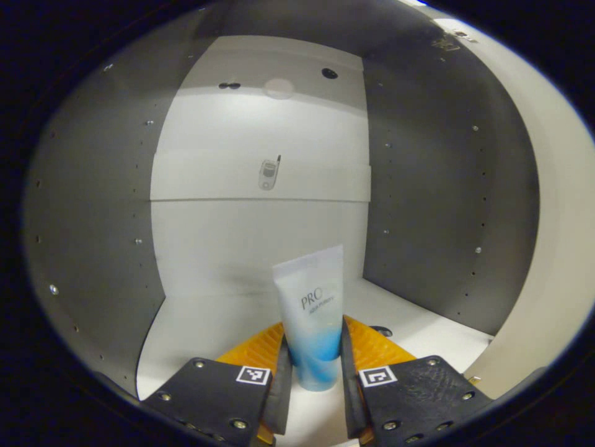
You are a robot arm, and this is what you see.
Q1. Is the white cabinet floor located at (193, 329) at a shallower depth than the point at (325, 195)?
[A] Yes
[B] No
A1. A

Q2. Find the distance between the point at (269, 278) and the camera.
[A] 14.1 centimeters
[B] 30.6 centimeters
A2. B

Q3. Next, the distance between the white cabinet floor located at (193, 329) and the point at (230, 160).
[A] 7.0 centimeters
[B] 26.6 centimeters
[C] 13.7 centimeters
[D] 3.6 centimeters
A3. B

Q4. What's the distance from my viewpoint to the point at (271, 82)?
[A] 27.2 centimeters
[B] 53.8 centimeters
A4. A

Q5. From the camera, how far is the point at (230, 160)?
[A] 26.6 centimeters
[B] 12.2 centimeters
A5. A

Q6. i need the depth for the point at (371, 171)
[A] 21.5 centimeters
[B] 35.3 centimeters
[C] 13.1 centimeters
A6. B

